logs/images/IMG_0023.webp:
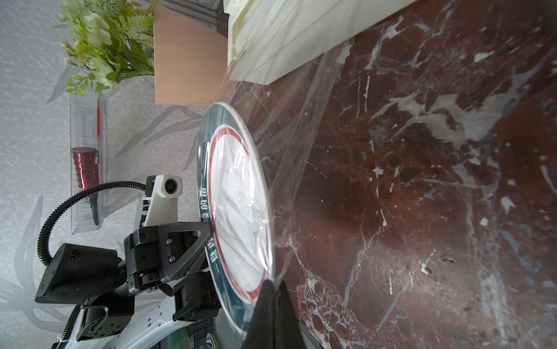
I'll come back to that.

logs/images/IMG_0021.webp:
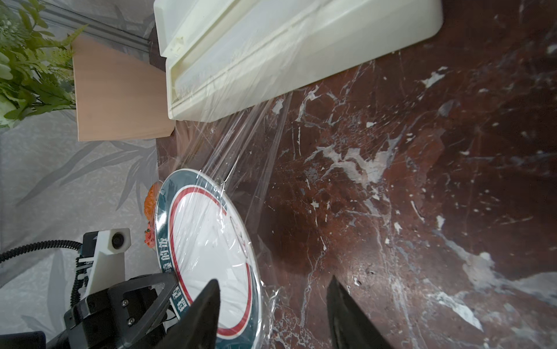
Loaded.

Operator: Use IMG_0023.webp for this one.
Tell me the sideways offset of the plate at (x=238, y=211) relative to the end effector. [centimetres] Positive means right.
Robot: -3.3
